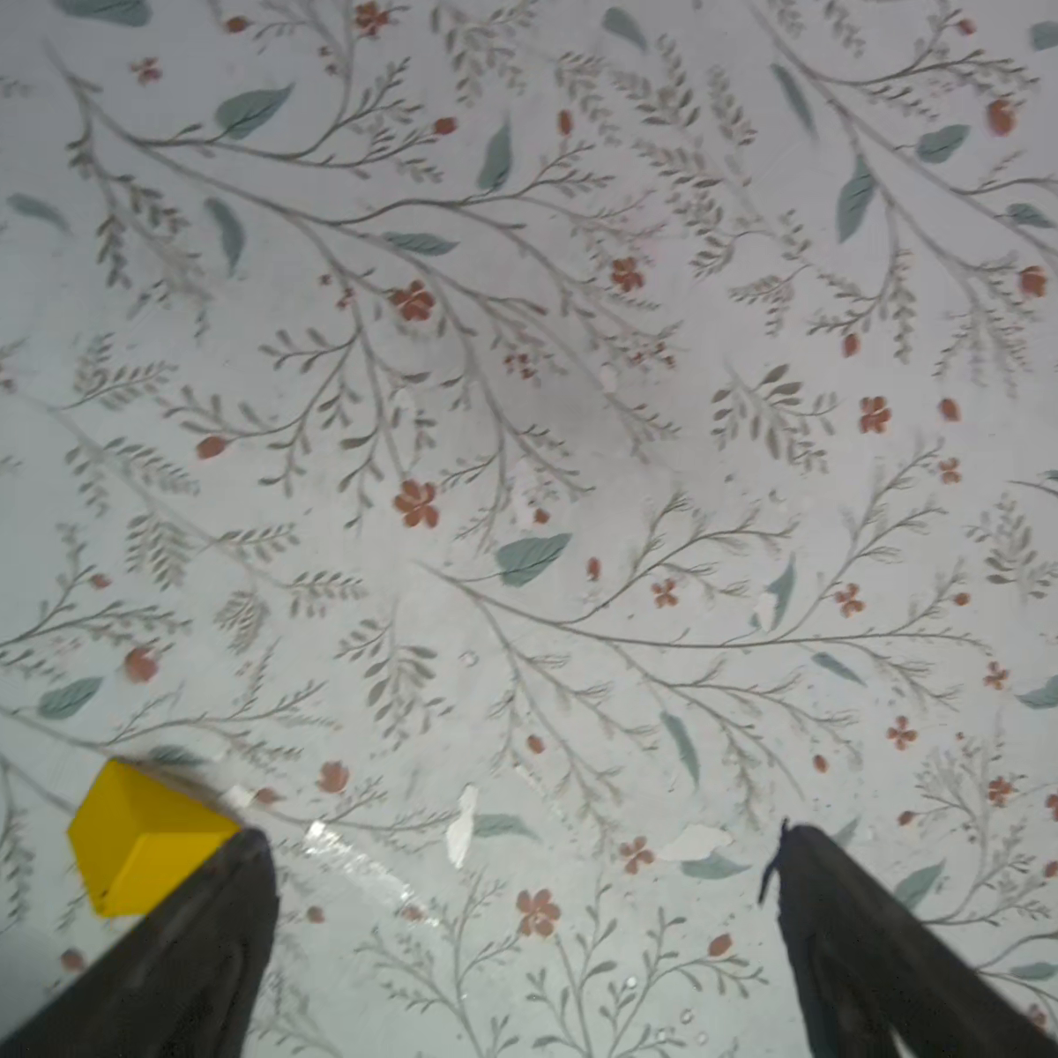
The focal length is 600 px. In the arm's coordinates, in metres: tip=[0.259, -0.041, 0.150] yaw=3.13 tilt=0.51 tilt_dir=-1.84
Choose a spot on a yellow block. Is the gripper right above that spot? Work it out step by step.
Yellow block: pixel (145, 831)
Spot straight below the gripper: (476, 668)
Error right in the image ≈ -0.111 m
Error up in the image ≈ -0.041 m
Image right, in the arm's axes = (cos(yaw), sin(yaw)) = (cos(3.13), sin(3.13)) = (-1.000, 0.012)
Image up, in the arm's axes = (-sin(yaw), cos(yaw)) = (-0.012, -1.000)
Move = error right × image right + error up × image up = -0.111 × (-1.000, 0.012) + (-0.041) × (-0.012, -1.000) = (0.111, 0.040) m
Goal = tip + move = (0.259, -0.041) + (0.111, 0.040) = (0.370, -0.001) m
Length of the move = √(0.111² + 0.040²) = 0.118 m
Lined up (within 0.02 m)? 0.118 ≥ 0.02, so no
